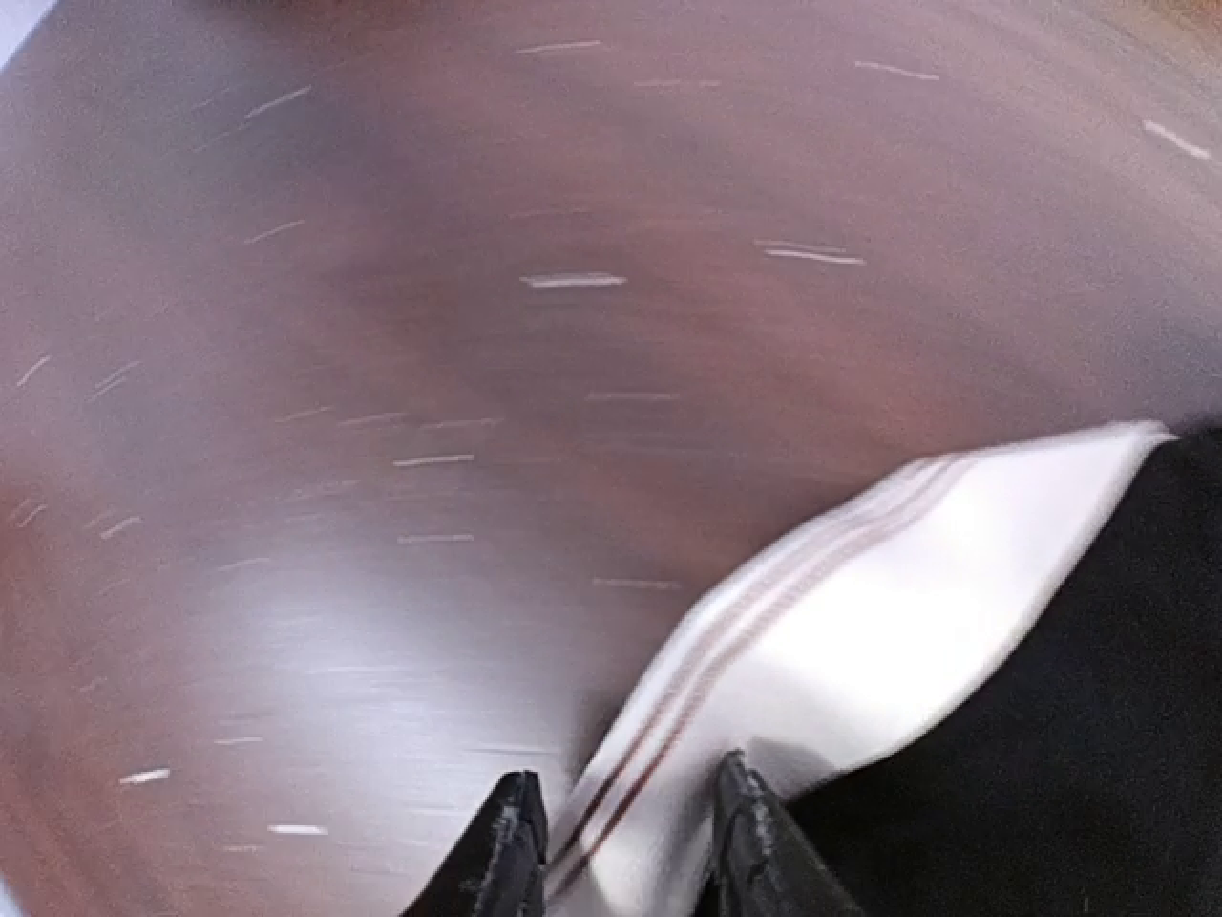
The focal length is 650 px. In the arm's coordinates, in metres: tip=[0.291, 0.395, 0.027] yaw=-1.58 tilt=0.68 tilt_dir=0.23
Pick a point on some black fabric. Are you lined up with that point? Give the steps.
Black fabric: at (1062, 793)
Spot straight below the gripper: (630, 800)
Offset right in the image ≈ 0.075 m
Offset up in the image ≈ -0.008 m
Image right, in the arm's axes = (cos(yaw), sin(yaw)) = (cos(-1.58), sin(-1.58)) = (-0.009, -1.000)
Image up, in the arm's axes = (-sin(yaw), cos(yaw)) = (1.000, -0.009)
Move = offset right × image right + offset up × image up = 0.075 × (-0.009, -1.000) + (-0.008) × (1.000, -0.009) = (-0.009, -0.075) m
Target = tip + move = (0.291, 0.395) + (-0.009, -0.075) = (0.282, 0.320) m
Length of the move = √((-0.009)² + (-0.075)²) = 0.076 m
Lined up (within 0.02 m)? 0.076 ≥ 0.02, so no
